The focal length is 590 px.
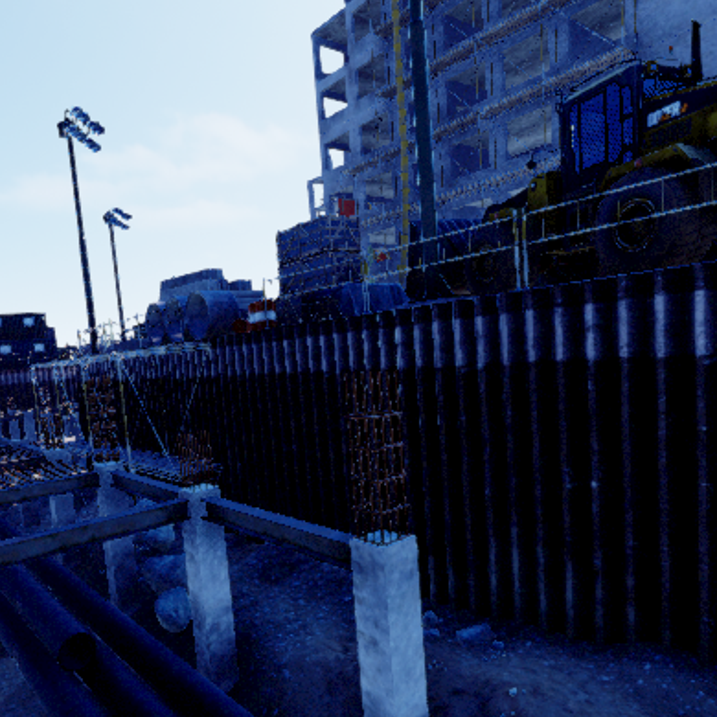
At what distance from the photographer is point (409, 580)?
7441mm

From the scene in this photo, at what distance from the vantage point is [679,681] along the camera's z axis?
853 centimetres

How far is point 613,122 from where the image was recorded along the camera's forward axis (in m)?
14.8

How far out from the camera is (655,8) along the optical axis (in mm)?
31968

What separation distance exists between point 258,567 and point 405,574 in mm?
9300

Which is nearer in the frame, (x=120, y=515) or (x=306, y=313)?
(x=120, y=515)

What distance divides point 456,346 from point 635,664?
5.99m

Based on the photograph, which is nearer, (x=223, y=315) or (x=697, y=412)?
(x=697, y=412)

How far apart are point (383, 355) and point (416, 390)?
3.59 ft

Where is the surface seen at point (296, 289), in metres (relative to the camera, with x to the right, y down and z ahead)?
(-1.81, -1.85, 16.55)

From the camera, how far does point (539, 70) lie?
139ft

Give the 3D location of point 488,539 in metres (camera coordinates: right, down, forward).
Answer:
(2.44, 3.55, 11.46)

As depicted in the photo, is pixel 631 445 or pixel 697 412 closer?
pixel 697 412

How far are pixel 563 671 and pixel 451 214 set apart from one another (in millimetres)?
34865

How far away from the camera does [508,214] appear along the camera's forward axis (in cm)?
1462

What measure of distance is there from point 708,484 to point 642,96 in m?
7.63

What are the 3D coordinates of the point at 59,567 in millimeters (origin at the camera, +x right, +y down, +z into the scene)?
(-8287, 5780, 14921)

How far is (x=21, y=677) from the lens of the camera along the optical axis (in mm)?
12987

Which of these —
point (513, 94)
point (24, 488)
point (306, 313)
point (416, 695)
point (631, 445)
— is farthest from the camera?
point (513, 94)

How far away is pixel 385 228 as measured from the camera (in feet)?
148

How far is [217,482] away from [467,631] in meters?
10.5

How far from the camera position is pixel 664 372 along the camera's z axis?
9.12 m

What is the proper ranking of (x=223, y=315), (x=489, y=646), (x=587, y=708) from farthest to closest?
1. (x=223, y=315)
2. (x=489, y=646)
3. (x=587, y=708)
